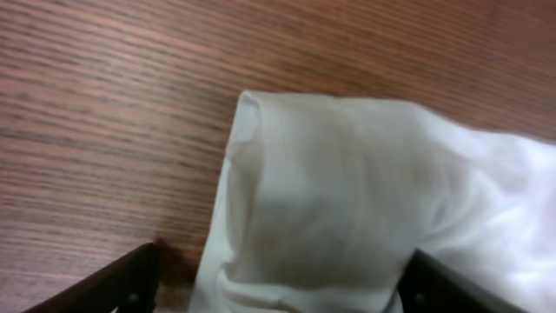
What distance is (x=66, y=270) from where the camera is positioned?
0.097 m

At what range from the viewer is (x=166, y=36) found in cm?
9.4

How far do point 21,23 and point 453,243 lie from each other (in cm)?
17.0

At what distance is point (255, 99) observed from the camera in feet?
0.323

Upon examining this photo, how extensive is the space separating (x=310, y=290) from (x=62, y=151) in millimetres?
100

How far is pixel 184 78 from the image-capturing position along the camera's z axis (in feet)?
0.314

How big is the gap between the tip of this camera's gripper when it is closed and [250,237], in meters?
0.011

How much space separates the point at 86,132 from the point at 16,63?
2.9 centimetres

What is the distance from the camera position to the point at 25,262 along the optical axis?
95 mm

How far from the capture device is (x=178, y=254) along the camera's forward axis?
101 millimetres

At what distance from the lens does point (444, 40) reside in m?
0.106

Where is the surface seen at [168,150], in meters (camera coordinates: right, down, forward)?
(-0.038, -0.002, 0.097)

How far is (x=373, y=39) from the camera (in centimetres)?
10.3

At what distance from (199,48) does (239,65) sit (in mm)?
14

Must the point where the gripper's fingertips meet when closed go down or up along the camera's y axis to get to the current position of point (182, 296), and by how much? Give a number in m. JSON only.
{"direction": "down", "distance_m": 0.018}

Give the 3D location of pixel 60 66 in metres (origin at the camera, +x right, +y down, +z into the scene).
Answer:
(-0.071, -0.029, 0.090)

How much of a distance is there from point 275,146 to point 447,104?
7.0 centimetres

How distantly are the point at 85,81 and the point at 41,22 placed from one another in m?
0.022

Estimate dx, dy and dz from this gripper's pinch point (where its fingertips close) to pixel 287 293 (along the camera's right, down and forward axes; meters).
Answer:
(0.004, 0.017, 0.010)

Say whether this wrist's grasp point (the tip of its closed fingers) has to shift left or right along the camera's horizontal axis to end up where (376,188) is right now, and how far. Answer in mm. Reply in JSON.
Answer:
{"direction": "right", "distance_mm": 37}

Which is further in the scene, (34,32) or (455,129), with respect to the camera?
(455,129)

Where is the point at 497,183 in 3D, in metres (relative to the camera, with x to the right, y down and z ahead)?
(0.087, 0.010, 0.112)

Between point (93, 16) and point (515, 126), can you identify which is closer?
point (93, 16)

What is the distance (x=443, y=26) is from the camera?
106 millimetres
